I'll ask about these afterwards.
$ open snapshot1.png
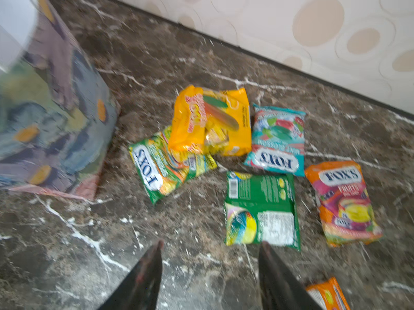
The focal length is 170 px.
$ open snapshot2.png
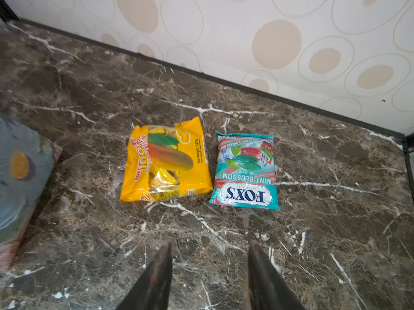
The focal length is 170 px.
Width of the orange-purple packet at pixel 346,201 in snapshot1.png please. About 109 millimeters
